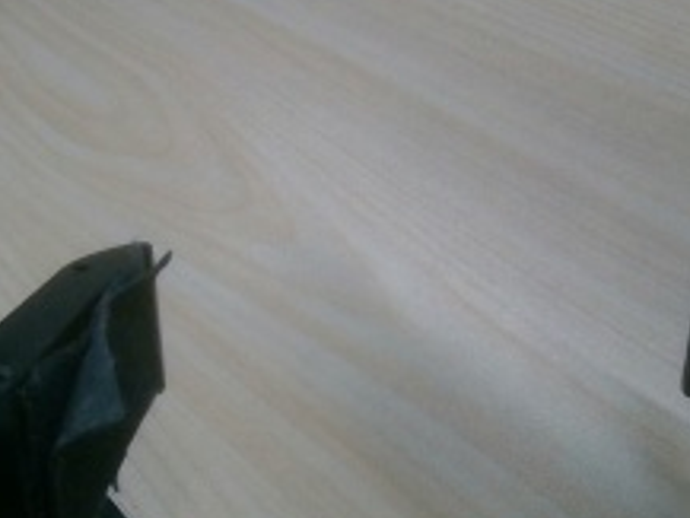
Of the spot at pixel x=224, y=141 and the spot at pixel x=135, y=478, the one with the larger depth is the spot at pixel x=224, y=141.
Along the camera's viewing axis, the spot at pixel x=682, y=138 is 14.7 centimetres out.
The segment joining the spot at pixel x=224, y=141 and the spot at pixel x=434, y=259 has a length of 6.7 centimetres.
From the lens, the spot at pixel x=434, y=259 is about 14.9 centimetres away.
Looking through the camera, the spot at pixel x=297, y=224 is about 16.3 centimetres away.
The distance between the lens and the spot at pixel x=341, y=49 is 18.4 centimetres.
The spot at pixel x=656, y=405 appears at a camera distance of 12.5 centimetres.
